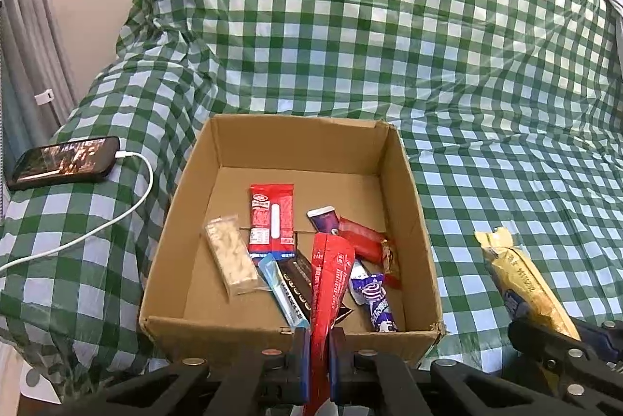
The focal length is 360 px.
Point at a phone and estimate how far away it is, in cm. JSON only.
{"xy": [87, 159], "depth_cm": 35.6}
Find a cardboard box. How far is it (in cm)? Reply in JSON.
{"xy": [353, 166], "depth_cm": 55.8}
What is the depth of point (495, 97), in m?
0.732
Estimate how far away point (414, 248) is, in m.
0.390
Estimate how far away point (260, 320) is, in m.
0.400
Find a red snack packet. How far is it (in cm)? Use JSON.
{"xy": [270, 233], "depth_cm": 46.9}
